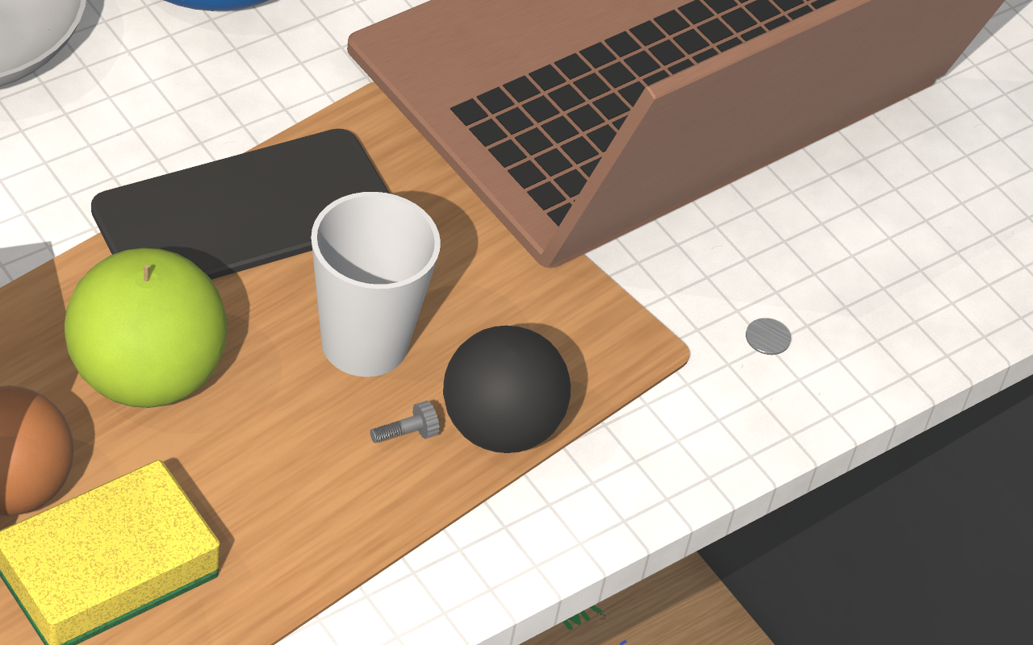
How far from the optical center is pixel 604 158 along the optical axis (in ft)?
4.442

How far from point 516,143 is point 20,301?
30.0 centimetres

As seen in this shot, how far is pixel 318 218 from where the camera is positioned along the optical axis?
1351 mm

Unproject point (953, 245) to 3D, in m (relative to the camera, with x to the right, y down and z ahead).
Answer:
(0.254, -0.045, 1.511)

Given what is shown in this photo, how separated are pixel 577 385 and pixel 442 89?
0.720 ft

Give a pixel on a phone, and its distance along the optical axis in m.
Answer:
(238, 203), 1.454 m

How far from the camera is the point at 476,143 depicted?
1.499 metres

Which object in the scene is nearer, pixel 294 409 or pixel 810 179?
pixel 294 409

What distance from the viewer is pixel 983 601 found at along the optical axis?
207.4cm

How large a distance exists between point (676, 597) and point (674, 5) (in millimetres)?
936

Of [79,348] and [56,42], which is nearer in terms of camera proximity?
[79,348]

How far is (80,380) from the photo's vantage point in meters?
1.373

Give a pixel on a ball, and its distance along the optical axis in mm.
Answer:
(507, 389), 1326 mm

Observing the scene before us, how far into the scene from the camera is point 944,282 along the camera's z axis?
149.2 centimetres

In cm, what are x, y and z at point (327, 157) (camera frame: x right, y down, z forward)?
(-10.8, -9.4, 148.4)

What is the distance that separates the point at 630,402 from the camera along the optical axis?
140.9 cm

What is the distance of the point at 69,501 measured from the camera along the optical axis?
50.65 inches

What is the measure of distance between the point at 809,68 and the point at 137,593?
1.494 ft

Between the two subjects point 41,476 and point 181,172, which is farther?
point 181,172
